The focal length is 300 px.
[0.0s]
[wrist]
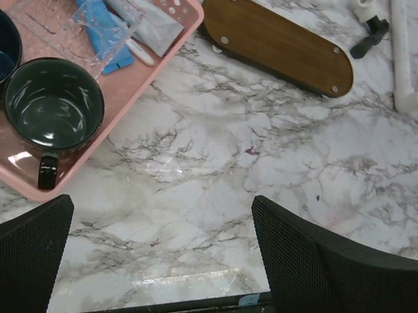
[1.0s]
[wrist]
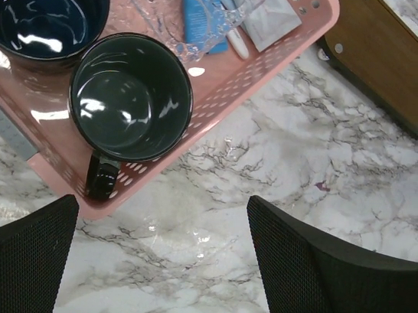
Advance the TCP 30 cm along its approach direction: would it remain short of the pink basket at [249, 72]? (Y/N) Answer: N.
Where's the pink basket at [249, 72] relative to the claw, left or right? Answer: Right.
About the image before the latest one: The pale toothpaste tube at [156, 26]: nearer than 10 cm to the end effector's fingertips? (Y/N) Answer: N.
